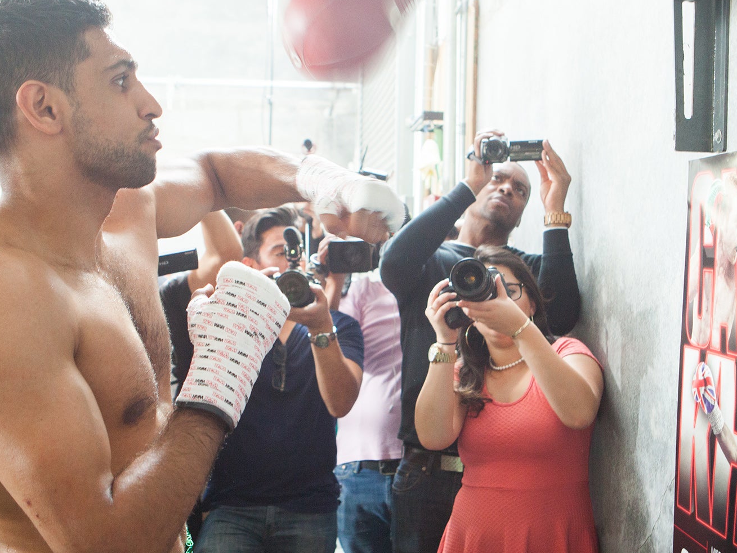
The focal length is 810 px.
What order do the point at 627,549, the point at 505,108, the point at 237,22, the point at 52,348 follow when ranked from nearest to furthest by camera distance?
the point at 52,348 < the point at 627,549 < the point at 505,108 < the point at 237,22

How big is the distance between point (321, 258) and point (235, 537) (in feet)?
2.77

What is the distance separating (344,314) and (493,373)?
2.54 ft

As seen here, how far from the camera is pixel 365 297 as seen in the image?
316 cm

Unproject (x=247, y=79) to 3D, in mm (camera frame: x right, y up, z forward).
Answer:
(-1535, 2524, 10619)

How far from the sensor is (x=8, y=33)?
1339 mm

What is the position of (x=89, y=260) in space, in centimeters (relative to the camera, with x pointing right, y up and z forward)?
(-48, 3, 146)

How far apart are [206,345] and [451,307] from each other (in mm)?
849

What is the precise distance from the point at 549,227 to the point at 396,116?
4.04 metres

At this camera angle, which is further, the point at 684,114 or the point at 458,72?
the point at 458,72

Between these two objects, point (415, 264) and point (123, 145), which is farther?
point (415, 264)

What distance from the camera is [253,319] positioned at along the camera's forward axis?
1.39m

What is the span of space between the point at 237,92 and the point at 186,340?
861 cm

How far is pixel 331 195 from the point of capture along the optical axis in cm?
168

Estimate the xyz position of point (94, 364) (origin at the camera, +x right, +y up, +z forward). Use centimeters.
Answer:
(-42, -14, 131)

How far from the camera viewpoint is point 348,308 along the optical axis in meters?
3.13

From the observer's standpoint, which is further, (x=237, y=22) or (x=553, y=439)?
(x=237, y=22)

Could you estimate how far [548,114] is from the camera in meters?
2.72

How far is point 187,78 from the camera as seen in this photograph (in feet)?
34.3

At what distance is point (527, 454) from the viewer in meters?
2.04

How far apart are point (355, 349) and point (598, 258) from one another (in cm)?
89

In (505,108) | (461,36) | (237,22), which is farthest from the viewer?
(237,22)

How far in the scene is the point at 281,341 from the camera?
2535mm
